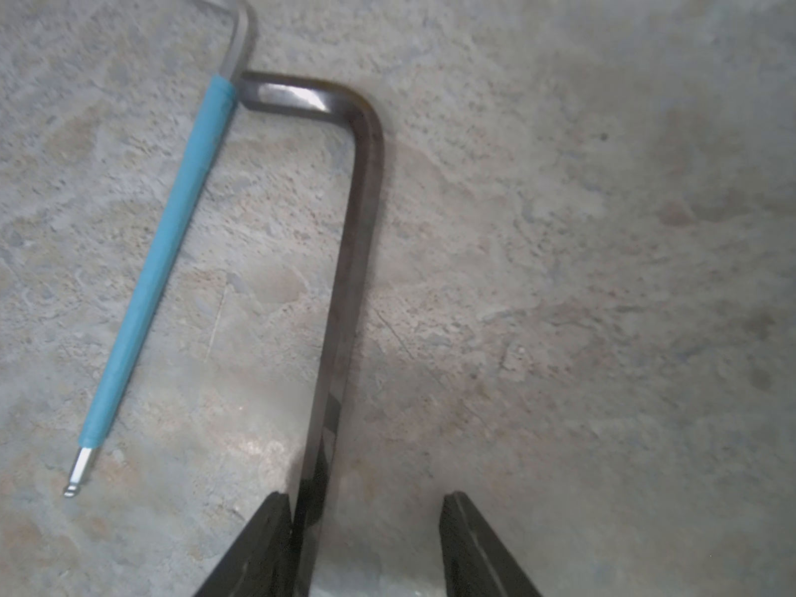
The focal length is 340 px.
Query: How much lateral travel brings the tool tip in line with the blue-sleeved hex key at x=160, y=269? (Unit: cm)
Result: 6.3 centimeters to the left
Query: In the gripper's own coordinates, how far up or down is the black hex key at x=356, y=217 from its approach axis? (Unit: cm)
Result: 6.8 centimeters up
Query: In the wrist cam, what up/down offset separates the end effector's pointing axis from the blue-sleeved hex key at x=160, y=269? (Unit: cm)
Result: 5.4 centimeters up
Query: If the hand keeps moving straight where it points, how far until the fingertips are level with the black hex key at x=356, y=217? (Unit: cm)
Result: 3.2 centimeters
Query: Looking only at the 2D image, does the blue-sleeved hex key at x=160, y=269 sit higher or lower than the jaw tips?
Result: higher
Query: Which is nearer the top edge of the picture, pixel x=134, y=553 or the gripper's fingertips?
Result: the gripper's fingertips
